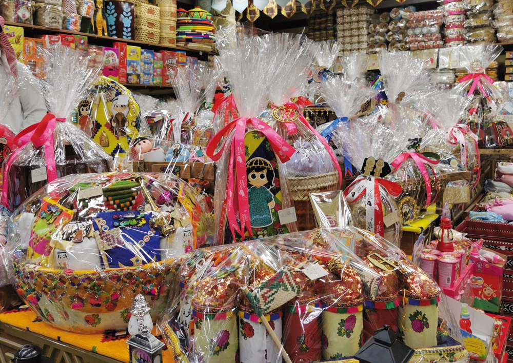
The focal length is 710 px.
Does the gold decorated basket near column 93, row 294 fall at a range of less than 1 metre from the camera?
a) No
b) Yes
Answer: a)
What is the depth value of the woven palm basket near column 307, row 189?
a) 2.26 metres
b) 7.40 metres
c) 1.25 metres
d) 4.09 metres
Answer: a)
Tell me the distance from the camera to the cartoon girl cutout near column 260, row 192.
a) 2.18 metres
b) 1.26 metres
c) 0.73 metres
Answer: a)
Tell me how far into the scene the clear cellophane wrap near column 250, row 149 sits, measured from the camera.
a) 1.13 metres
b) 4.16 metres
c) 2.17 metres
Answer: c)
